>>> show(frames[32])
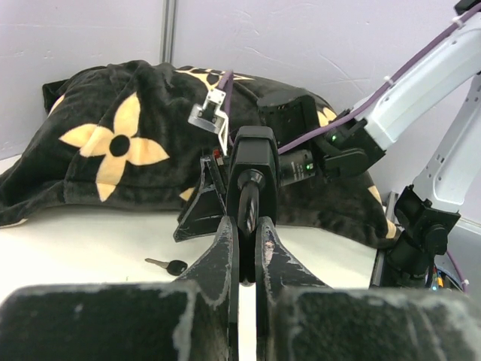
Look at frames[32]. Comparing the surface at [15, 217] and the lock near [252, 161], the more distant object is the surface at [15, 217].
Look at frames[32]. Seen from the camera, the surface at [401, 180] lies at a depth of 31.9 inches.
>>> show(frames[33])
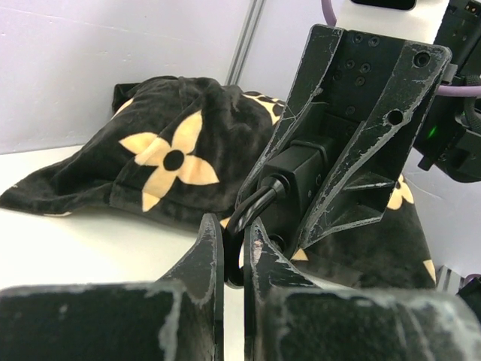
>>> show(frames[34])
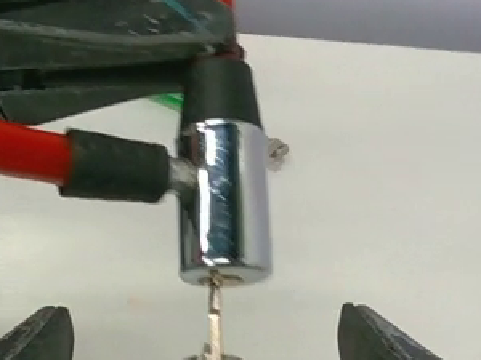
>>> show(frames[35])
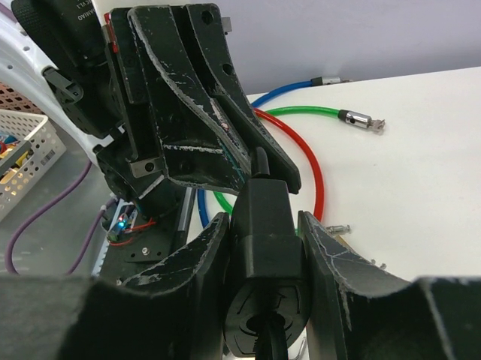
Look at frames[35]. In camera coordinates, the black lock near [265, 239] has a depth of 4.1 inches.
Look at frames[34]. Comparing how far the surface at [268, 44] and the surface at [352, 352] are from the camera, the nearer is the surface at [352, 352].
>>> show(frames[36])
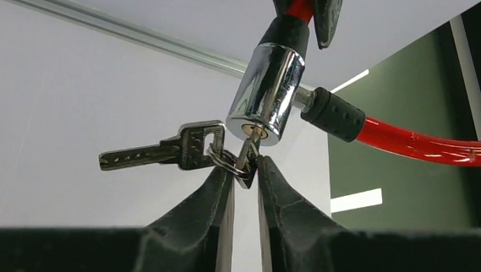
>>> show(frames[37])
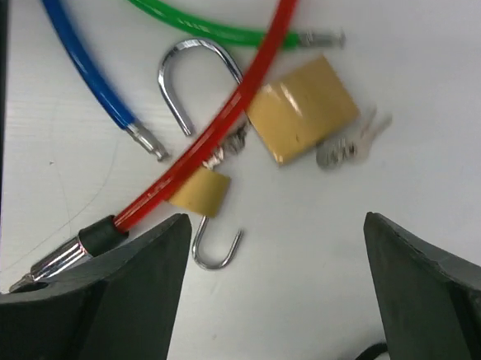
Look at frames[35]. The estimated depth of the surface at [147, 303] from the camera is 1.9 inches.
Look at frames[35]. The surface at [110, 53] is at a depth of 7.4 inches.
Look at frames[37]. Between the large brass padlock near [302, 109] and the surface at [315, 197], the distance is 2.5 inches.
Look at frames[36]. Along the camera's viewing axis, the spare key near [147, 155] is 5.2 inches out.
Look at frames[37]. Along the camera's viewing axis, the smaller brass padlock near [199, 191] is 9.7 inches out.
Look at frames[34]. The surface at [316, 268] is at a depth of 20.2 inches.
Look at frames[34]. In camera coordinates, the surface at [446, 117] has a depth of 25.0 inches.
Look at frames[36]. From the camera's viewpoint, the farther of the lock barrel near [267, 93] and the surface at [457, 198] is the surface at [457, 198].
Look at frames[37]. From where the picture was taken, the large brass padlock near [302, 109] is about 9.2 inches away.
